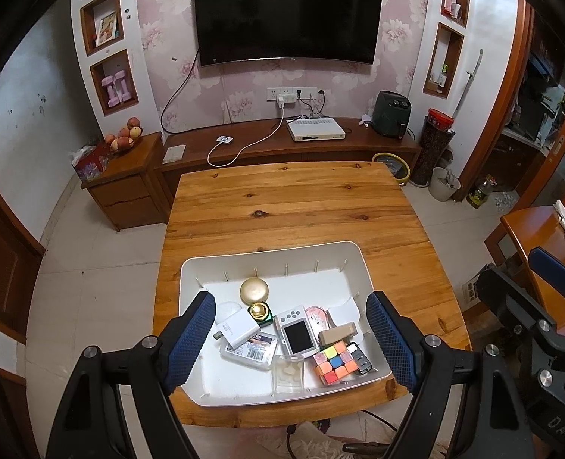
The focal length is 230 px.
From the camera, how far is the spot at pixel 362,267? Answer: Approximately 14 in.
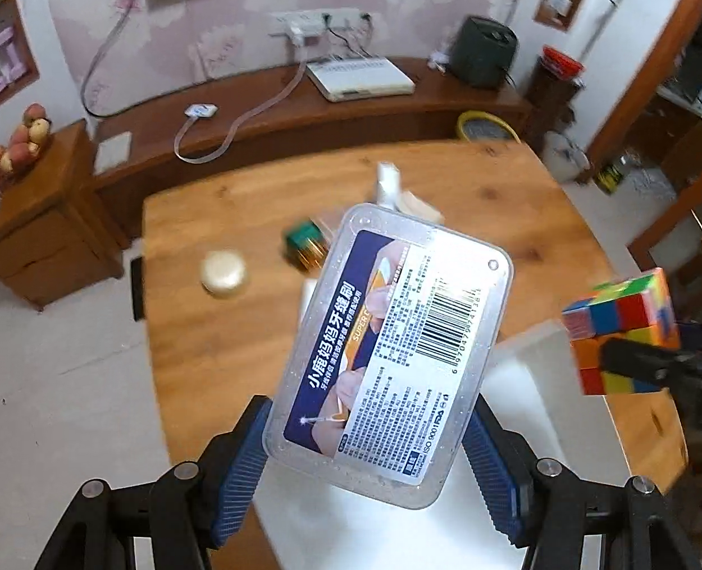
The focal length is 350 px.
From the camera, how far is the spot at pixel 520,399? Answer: Approximately 13 in.
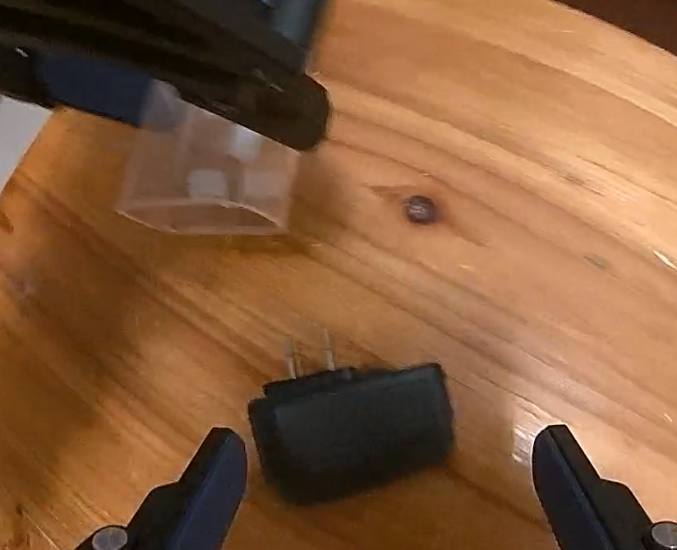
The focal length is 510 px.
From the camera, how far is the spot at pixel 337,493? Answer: Approximately 5 in.
